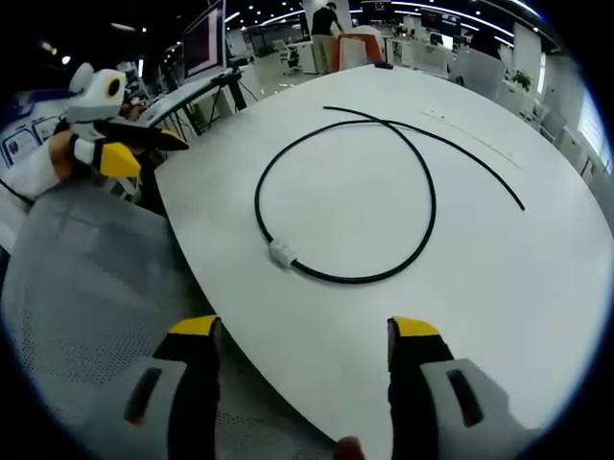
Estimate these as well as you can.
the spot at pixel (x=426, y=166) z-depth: 0.26 metres
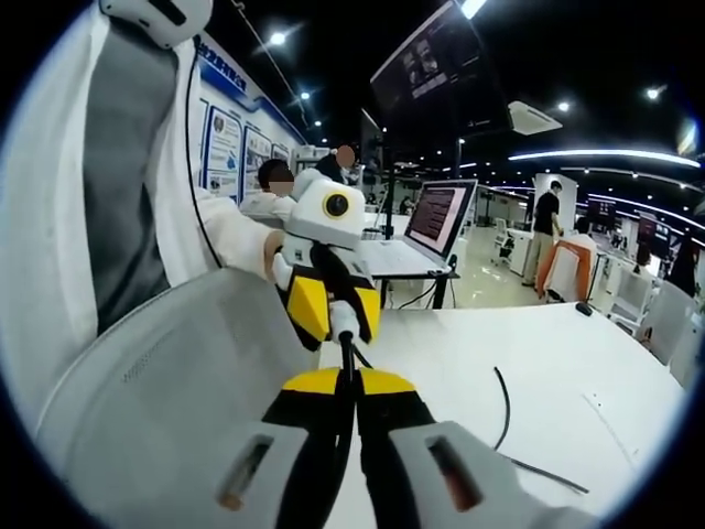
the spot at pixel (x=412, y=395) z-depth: 0.08 metres
